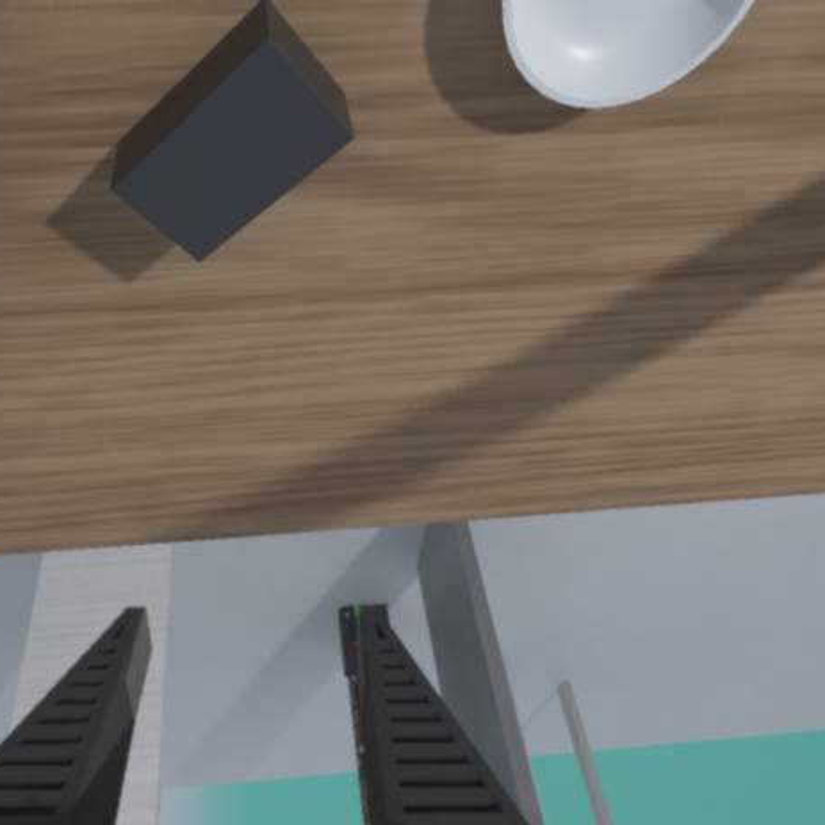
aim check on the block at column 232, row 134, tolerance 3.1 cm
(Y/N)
N.
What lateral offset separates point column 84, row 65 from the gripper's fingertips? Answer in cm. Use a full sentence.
The left/right gap between the gripper fingers and point column 84, row 65 measures 7.2 cm to the left.
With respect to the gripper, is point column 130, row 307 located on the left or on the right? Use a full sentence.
To bring the tool in line with point column 130, row 307, nudge it left.
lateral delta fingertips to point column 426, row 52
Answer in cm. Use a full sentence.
The lateral move that lines the hand up with point column 426, row 52 is 5.8 cm to the right.
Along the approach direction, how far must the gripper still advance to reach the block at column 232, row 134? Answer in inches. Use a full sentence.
Moving straight along its axis, the tool tip reaches the level of the block at column 232, row 134 after 6.7 in.
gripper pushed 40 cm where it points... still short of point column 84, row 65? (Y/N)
N.
